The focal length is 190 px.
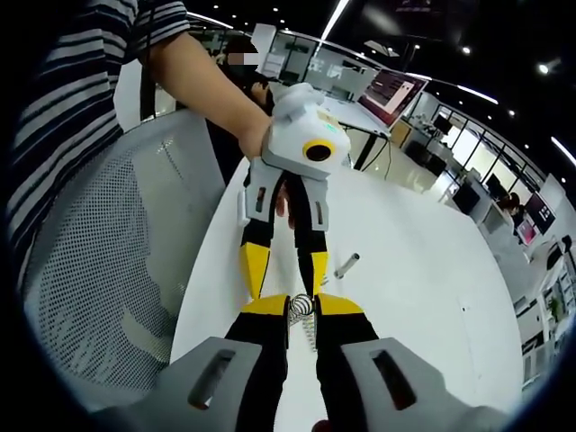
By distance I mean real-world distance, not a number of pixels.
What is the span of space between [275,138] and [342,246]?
25.1 cm

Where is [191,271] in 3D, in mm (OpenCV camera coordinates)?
(-164, 91, 256)

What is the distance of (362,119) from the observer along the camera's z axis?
23.20 inches

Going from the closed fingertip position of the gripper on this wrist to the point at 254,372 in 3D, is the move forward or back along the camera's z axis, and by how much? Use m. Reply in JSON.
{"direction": "back", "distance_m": 0.083}

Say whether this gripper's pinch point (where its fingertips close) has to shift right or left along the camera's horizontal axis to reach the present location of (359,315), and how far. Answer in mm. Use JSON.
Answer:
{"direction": "right", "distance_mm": 26}

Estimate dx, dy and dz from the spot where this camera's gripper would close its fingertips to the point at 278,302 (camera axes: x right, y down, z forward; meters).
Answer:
(-0.014, -0.012, -0.028)

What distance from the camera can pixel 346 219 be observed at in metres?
0.405

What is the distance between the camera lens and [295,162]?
17.1 cm

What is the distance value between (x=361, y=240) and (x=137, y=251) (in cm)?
38.3

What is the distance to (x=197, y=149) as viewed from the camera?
11.16 inches

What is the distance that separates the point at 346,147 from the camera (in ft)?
0.516

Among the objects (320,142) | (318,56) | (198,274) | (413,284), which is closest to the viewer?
(320,142)

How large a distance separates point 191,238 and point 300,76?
543.5 centimetres

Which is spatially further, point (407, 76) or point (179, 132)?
point (407, 76)

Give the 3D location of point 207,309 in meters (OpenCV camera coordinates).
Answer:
(-0.111, 0.120, 0.199)

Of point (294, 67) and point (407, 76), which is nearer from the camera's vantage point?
point (407, 76)

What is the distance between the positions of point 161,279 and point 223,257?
100 millimetres

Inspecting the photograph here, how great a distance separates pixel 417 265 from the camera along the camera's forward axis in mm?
365

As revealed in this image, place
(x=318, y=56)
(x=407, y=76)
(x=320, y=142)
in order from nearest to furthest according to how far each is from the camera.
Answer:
(x=320, y=142)
(x=407, y=76)
(x=318, y=56)

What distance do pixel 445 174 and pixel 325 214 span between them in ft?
18.501

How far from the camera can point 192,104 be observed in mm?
203

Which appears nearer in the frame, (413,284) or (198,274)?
(198,274)

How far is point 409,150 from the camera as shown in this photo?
4154mm

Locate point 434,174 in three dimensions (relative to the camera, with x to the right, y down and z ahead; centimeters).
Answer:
(364.2, -103.6, 399.3)

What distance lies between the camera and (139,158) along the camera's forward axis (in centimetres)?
16.8

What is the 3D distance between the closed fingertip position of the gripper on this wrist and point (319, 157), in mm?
119

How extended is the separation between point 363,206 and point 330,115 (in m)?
0.341
